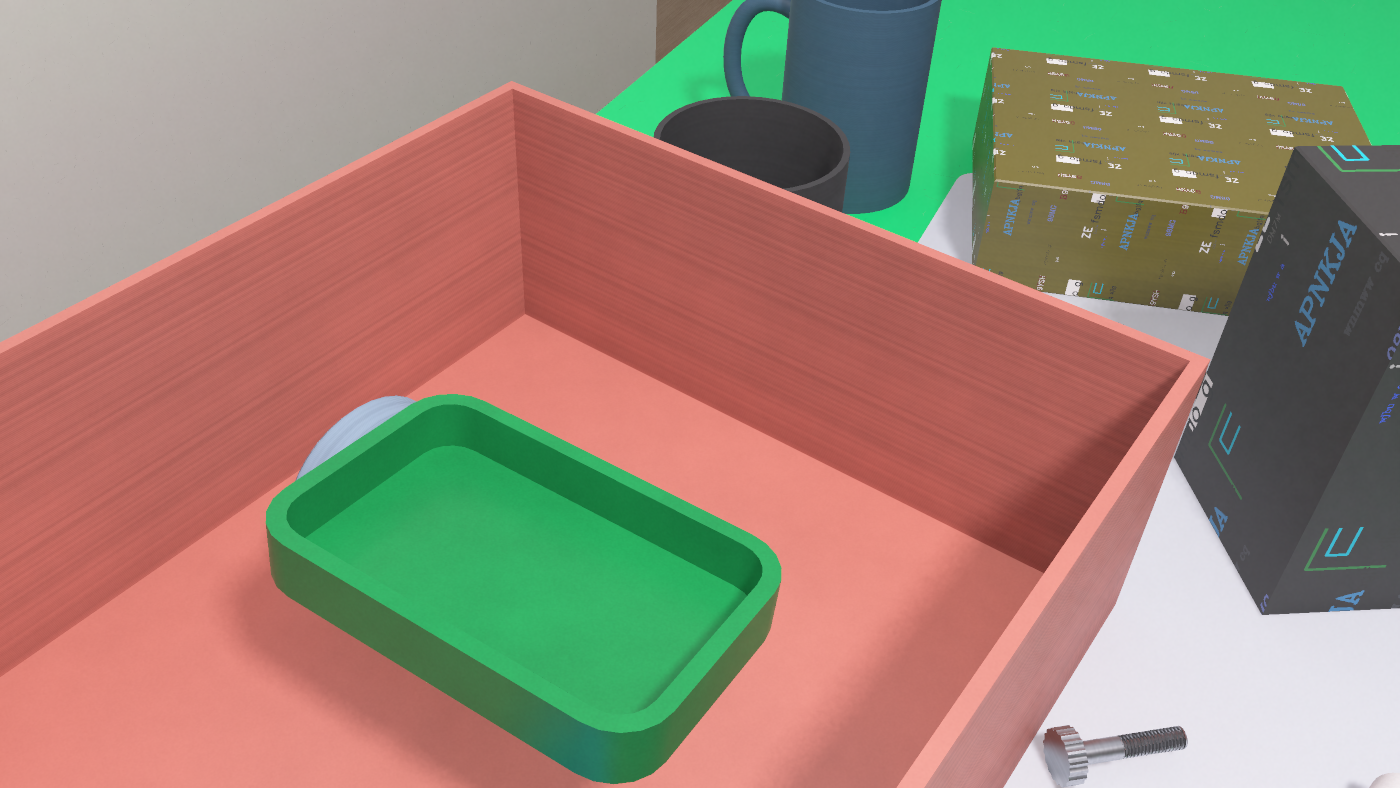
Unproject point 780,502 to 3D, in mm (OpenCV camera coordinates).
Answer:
(33, 44, 514)

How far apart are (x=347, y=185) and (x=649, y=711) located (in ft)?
0.831

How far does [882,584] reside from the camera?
0.483 m

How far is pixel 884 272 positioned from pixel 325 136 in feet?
1.820

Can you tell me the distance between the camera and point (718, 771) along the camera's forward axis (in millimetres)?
417

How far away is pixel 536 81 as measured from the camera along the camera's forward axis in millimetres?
1128

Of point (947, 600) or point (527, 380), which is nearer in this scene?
point (947, 600)

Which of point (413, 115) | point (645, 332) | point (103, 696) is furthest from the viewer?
point (413, 115)

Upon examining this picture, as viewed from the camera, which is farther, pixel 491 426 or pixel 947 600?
pixel 947 600

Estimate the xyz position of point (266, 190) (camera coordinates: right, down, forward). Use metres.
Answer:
(-0.290, -0.136, 0.848)

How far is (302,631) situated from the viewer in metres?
0.454

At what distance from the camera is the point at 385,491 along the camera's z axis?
1.286 feet

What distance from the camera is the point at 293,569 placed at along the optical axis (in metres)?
0.348

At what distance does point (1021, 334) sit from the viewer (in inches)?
17.31

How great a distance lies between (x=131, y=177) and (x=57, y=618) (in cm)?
37.5

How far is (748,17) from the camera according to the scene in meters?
0.679

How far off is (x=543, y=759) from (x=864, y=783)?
10.6 cm
